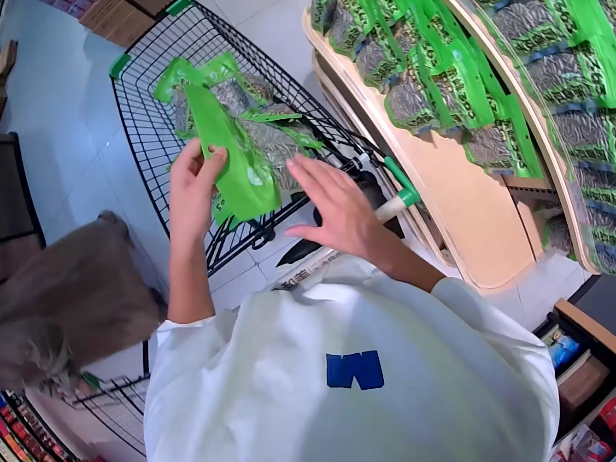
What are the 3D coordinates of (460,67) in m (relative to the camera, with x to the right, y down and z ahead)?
(0.307, -0.329, 0.440)

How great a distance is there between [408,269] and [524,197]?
1.873 feet

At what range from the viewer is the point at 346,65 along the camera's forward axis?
2.115 ft

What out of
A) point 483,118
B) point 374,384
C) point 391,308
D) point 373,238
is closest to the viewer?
point 374,384

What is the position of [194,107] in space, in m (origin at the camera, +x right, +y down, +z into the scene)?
(-0.127, -0.137, 0.278)

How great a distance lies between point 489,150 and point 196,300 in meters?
0.68

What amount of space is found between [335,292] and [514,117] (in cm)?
49.3

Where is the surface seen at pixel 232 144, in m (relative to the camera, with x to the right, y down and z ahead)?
(-0.087, -0.099, 0.307)

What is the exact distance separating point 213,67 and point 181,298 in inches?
31.98

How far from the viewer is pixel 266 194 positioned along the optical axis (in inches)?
12.61

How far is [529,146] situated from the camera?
422mm

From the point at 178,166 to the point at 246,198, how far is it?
84mm

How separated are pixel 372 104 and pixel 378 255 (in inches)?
18.71

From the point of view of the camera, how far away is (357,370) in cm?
24.3

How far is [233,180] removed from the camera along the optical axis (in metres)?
0.31

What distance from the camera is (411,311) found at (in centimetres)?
29.7

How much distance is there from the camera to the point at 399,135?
26.23 inches

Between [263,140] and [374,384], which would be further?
[263,140]

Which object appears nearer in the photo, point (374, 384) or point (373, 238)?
point (374, 384)

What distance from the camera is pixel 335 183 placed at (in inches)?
13.77

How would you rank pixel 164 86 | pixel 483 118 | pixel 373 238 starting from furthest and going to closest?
pixel 164 86 → pixel 483 118 → pixel 373 238

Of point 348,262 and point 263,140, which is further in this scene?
point 348,262

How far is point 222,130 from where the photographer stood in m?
0.30
